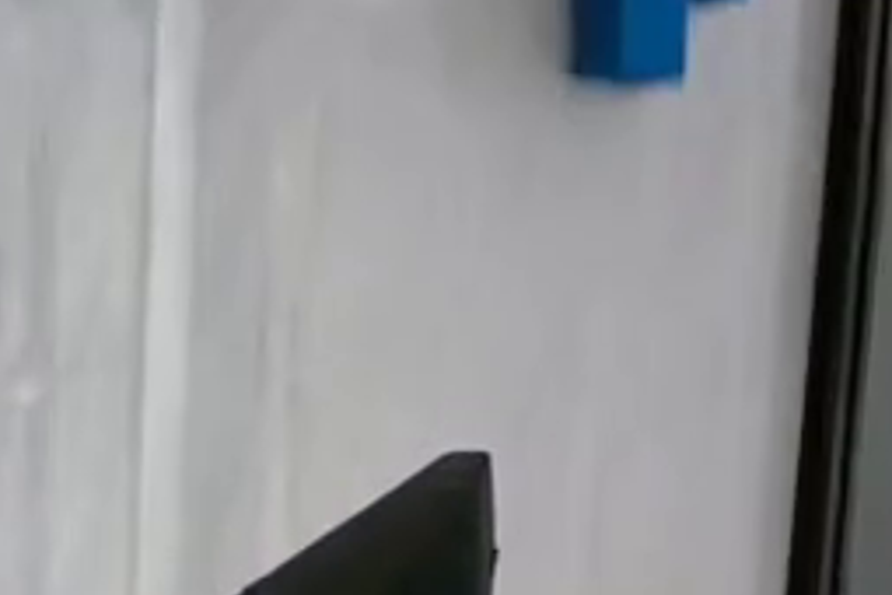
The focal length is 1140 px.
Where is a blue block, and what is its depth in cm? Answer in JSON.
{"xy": [631, 1], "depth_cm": 41.6}
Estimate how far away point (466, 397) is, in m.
0.42
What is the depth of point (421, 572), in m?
0.08
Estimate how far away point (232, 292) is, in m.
0.37
